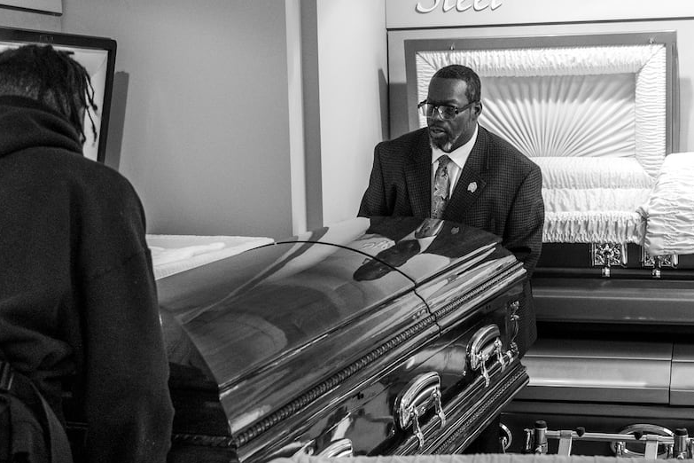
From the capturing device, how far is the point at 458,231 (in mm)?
3759

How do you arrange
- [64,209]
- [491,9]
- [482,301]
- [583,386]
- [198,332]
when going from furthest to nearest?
[491,9]
[583,386]
[482,301]
[198,332]
[64,209]

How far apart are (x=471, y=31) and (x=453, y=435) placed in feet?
9.16

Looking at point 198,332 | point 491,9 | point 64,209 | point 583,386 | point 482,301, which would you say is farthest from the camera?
point 491,9

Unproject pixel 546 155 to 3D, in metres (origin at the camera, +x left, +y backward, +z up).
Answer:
(-0.91, -5.41, 0.35)

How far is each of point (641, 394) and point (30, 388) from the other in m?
2.91

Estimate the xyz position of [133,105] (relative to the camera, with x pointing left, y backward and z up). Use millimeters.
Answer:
(835, -4806, 492)

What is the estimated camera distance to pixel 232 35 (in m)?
4.64

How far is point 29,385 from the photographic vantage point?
71.2 inches

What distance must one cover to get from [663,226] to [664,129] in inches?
25.8

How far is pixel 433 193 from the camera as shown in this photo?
4301 millimetres

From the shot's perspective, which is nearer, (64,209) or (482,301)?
(64,209)

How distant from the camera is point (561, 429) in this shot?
4319 millimetres

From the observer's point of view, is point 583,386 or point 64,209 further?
point 583,386

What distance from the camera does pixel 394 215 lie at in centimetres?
422

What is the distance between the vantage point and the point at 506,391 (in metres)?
3.60

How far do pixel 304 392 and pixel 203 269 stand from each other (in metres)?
0.62

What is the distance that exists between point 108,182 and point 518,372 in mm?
2137

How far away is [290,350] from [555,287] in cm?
270

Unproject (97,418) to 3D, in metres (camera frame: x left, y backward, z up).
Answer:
(0.39, -1.87, -0.29)

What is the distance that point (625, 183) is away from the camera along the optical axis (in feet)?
16.8

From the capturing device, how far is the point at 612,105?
17.2 feet

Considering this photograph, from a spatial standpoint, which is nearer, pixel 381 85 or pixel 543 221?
pixel 543 221
